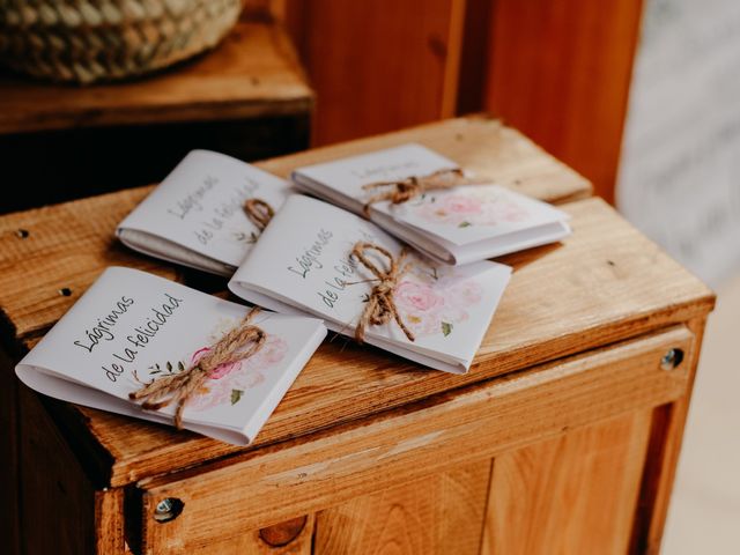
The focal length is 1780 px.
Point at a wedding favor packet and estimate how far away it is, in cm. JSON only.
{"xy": [163, 346], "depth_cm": 68.4}
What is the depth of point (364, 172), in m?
0.802
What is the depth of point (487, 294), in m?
0.733
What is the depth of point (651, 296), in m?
0.760
